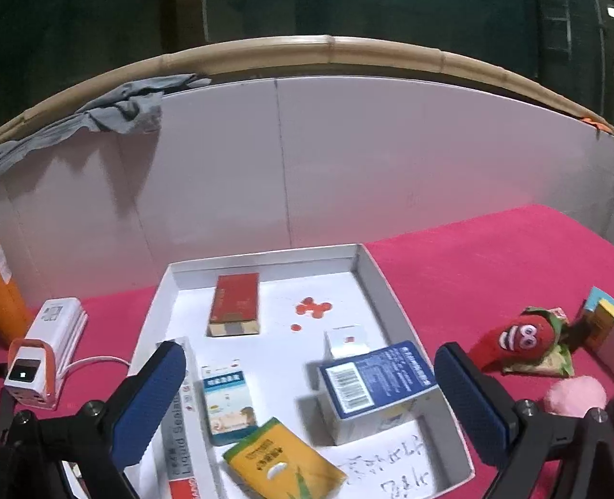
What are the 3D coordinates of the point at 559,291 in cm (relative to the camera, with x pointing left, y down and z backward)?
(-36.8, 5.8, -31.2)

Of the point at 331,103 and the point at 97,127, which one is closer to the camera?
the point at 97,127

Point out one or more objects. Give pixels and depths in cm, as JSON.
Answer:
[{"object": "small light-blue box", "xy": [227, 403], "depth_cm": 20.3}, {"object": "red box", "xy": [235, 304], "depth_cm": 31.0}, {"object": "long white box", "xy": [189, 444], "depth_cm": 16.8}, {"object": "yellow packet", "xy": [283, 475], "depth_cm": 15.1}, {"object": "blue-and-white box", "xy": [372, 391], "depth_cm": 18.4}, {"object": "white tray", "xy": [382, 280], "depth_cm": 31.5}]

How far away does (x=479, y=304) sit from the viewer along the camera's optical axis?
318 millimetres

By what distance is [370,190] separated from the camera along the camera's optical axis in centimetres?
41.7

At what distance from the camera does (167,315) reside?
316 millimetres

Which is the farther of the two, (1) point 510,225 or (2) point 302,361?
(1) point 510,225

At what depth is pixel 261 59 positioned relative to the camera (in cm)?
31.4

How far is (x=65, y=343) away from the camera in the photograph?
0.797 ft

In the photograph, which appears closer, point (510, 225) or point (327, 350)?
point (327, 350)

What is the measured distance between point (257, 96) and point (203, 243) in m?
0.200

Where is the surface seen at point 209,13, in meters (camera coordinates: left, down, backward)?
(0.168, -0.406, -0.366)

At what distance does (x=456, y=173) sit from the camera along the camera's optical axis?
0.452 meters

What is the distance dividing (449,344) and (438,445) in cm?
14.9

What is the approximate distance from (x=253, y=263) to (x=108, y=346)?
21.3cm

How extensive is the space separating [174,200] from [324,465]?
32.5cm

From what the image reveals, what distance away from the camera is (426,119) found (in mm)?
389

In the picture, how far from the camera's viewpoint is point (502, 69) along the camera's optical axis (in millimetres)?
425
